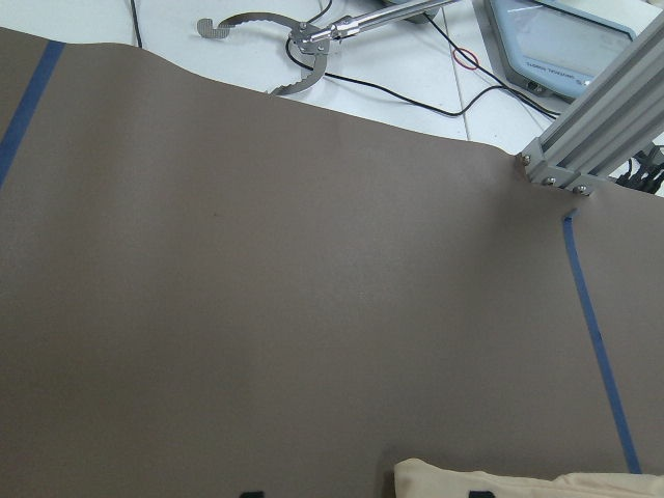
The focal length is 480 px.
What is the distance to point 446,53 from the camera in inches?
26.50

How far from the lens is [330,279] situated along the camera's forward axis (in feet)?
0.99

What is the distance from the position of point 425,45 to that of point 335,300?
0.50 m

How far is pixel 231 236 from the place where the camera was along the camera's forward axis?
0.964 feet

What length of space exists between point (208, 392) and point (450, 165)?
25.8cm

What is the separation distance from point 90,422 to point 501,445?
22.2 cm

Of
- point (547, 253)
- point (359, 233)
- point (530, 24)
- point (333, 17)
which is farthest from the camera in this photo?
point (530, 24)

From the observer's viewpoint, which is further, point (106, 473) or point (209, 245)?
point (209, 245)

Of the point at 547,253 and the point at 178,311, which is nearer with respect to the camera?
the point at 178,311

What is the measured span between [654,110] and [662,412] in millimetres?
212

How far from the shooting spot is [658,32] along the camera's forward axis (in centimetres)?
30.5

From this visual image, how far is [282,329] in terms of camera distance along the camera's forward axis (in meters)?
0.27

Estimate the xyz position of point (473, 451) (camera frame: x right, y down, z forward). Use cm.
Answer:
(8.0, 11.4, 27.5)

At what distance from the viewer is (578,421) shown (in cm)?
30.8

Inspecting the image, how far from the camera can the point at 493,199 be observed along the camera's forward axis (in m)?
0.39

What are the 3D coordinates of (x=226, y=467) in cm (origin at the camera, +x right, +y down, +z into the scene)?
(-5.1, 10.3, 23.0)

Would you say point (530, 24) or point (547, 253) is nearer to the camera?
point (547, 253)

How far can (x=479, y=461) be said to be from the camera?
0.896 ft

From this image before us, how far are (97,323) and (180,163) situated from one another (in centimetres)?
11.4

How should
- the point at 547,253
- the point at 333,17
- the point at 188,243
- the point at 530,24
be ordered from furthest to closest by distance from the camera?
1. the point at 530,24
2. the point at 333,17
3. the point at 547,253
4. the point at 188,243

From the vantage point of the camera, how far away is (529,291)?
0.35 m

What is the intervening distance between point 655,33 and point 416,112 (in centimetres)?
30.2

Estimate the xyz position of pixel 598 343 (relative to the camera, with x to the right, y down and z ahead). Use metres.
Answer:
(0.191, 0.066, 0.347)
